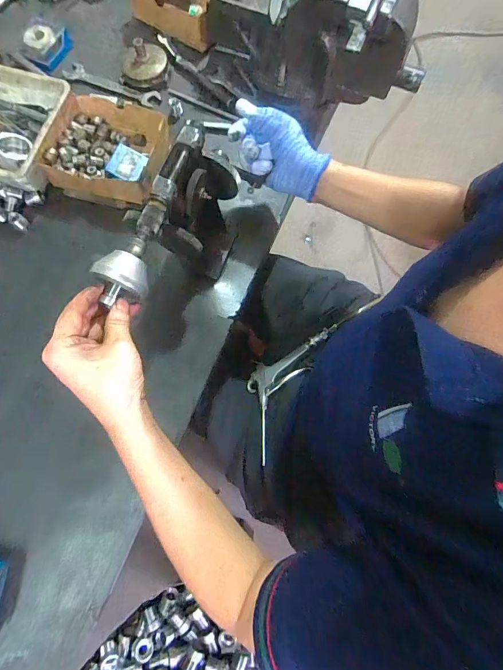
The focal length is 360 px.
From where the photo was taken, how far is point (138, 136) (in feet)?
1.896

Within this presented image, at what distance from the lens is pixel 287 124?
433 mm

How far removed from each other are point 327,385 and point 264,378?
104 mm

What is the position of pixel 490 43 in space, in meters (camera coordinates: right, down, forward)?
(0.947, -1.155, 1.443)

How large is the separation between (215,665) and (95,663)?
0.139 m

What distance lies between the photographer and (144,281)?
0.334 metres

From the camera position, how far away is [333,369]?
0.588m

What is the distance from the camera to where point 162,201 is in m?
0.359

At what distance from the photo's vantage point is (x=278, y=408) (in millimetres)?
589

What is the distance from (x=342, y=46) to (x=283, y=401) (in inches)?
21.11

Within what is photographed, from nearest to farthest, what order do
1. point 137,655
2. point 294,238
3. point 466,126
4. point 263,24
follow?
point 137,655
point 263,24
point 294,238
point 466,126

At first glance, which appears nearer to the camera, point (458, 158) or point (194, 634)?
point (194, 634)

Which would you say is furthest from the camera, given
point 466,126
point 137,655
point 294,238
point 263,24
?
point 466,126

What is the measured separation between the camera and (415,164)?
1485mm

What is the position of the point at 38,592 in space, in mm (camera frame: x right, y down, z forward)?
(-242, 293, 414)

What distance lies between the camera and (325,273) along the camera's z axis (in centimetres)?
65.7

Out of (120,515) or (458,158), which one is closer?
(120,515)

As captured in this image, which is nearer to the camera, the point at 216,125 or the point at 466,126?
the point at 216,125

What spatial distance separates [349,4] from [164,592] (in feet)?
2.518

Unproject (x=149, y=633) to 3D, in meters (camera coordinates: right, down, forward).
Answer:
(-0.118, 0.343, 0.419)

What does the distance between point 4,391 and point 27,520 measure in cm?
15.8

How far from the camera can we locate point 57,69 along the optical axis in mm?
618

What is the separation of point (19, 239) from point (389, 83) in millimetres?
614
